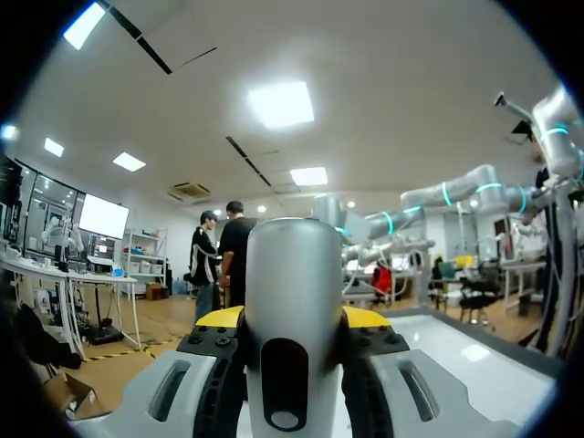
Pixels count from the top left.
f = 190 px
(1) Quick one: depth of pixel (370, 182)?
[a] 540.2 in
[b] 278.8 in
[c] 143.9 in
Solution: [c] 143.9 in
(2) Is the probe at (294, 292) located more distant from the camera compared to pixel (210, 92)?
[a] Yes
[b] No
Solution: [b] No
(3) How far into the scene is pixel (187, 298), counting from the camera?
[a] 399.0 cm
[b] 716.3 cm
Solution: [a] 399.0 cm
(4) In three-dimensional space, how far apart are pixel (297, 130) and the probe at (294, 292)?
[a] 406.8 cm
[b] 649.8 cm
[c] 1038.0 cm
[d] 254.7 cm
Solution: [d] 254.7 cm
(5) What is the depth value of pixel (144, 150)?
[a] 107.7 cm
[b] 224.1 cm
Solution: [b] 224.1 cm
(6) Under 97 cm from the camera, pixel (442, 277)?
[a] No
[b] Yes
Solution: [a] No
